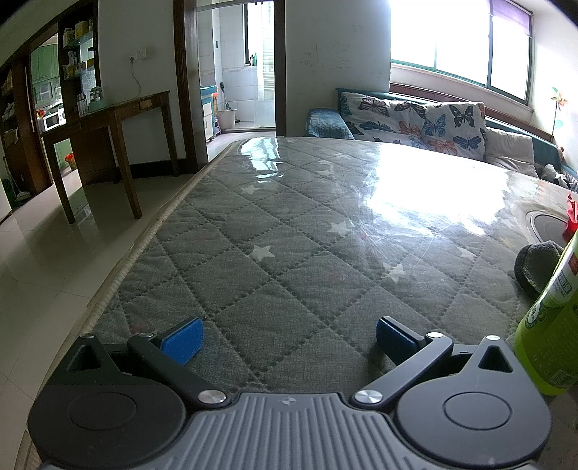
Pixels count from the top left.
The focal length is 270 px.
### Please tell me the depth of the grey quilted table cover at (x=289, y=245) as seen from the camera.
0.214 metres

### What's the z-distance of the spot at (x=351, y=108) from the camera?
1.476 metres

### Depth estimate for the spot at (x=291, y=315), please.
0.159 metres

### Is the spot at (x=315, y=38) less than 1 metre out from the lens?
no

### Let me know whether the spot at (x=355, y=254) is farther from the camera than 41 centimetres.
no

